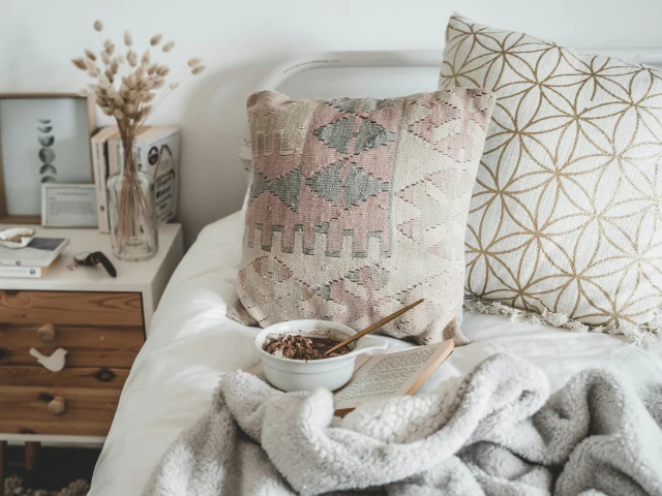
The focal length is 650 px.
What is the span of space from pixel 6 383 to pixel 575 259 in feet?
3.88

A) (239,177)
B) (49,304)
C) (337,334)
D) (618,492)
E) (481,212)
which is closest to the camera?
(618,492)

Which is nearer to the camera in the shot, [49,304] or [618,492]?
[618,492]

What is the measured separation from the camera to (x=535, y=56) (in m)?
1.15

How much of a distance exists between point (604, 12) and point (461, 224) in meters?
0.80

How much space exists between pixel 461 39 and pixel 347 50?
15.3 inches

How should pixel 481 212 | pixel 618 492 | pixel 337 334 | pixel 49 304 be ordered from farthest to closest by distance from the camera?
pixel 49 304, pixel 481 212, pixel 337 334, pixel 618 492

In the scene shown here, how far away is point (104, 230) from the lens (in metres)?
1.58

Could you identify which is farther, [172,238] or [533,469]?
[172,238]

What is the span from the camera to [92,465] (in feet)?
5.57

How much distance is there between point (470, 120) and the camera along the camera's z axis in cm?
101

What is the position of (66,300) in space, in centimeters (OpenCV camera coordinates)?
(-54, 11, 132)

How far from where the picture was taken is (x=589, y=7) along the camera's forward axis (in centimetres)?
149

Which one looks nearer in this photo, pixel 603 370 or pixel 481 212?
pixel 603 370

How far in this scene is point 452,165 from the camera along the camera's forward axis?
3.26 ft

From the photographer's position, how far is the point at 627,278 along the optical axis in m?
1.08

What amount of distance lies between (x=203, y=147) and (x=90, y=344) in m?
0.56

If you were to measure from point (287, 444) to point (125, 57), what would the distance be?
118 centimetres

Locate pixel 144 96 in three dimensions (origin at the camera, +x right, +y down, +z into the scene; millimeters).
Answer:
(-384, -312, 1332)

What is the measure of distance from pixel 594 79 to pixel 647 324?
419 mm

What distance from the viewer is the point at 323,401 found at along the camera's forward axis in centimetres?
66

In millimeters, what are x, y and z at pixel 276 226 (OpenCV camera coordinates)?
(-84, -33, 1010)

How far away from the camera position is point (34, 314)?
1340 millimetres
